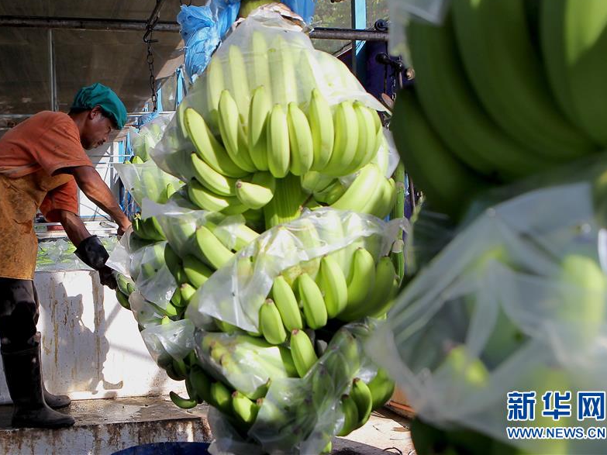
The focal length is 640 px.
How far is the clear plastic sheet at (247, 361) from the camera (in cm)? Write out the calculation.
Edges: (195, 339), (288, 377)
Real span ≈ 23.4 cm
Span in the image = √((288 − 195)² + (377 − 339)²) = 100 px
Distance from the camera = focal length × real span ÷ span in the image = 640 × 23.4 ÷ 100 = 149.8 cm
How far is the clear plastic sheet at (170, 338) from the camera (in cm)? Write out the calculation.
Edges: (140, 334), (194, 334)
Real span ≈ 16.8 cm
Span in the image = 194 − 140 = 54 px
Distance from the camera = focal length × real span ÷ span in the image = 640 × 16.8 ÷ 54 = 199.1 cm
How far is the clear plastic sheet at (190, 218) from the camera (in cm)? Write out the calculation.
Edges: (141, 200), (247, 245)
Real span ≈ 30.4 cm
Span in the image = √((247 − 141)² + (245 − 200)²) = 115 px
Distance from the camera = focal length × real span ÷ span in the image = 640 × 30.4 ÷ 115 = 169.2 cm
